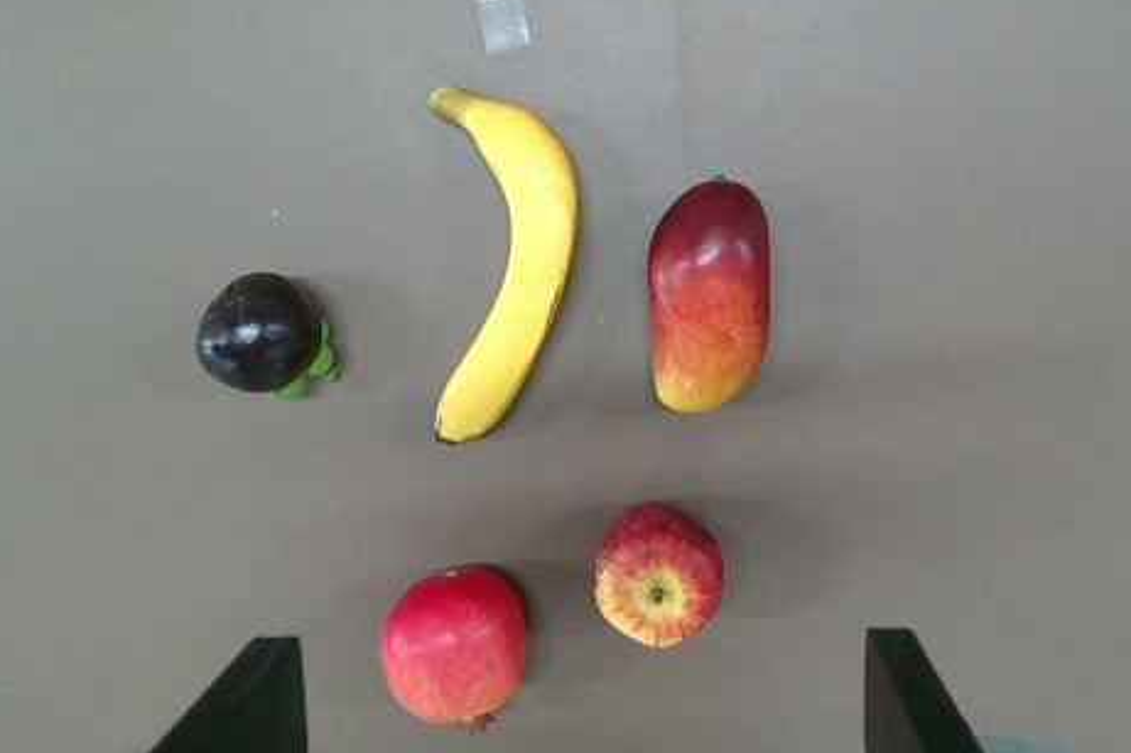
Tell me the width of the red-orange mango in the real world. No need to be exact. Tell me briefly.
Looks like 6 cm.
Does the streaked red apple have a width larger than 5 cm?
yep
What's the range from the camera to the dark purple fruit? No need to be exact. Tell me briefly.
Approximately 48 cm.
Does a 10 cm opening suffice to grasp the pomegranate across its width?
yep
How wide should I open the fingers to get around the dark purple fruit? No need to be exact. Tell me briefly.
About 6 cm.
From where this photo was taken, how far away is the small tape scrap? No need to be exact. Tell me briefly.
About 51 cm.
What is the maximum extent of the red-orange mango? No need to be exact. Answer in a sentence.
I'd guess 12 cm.
